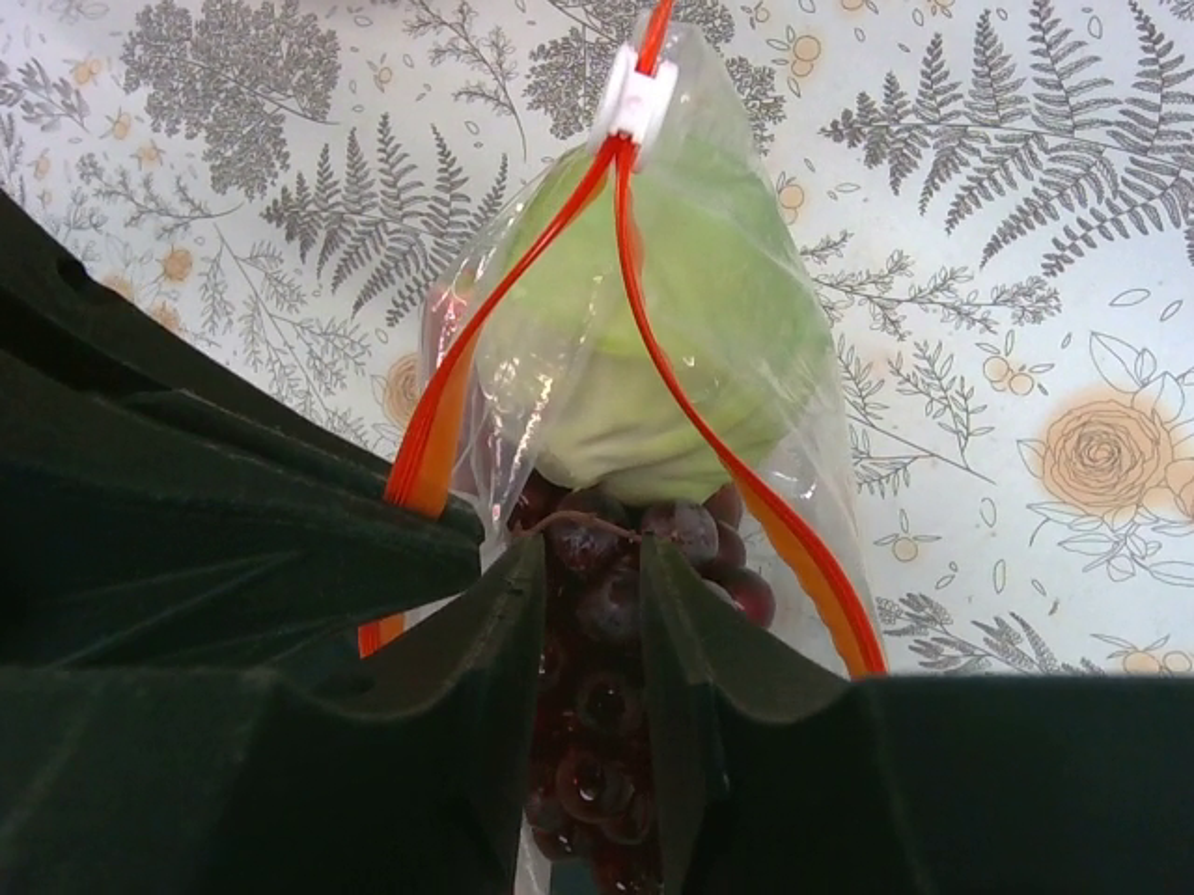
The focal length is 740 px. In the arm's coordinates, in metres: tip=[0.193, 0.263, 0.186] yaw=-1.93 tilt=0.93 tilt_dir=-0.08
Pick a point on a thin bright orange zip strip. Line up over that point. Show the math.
Thin bright orange zip strip: at (420, 476)
Where the gripper would land: (626, 538)
Offset right in the image ≈ -0.023 m
Offset up in the image ≈ 0.015 m
Image right, in the arm's axes = (cos(yaw), sin(yaw)) = (cos(-1.93), sin(-1.93)) = (-0.352, -0.936)
Image up, in the arm's axes = (-sin(yaw), cos(yaw)) = (0.936, -0.352)
Move = offset right * image right + offset up * image up = -0.023 * (-0.352, -0.936) + 0.015 * (0.936, -0.352) = (0.022, 0.016) m
New position = tip + move = (0.193, 0.263) + (0.022, 0.016) = (0.215, 0.279) m
Distance to move = sqrt(0.022^2 + 0.016^2) = 0.027 m
Lined up before the move (within 0.02 m)? 0.027 >= 0.02, so no
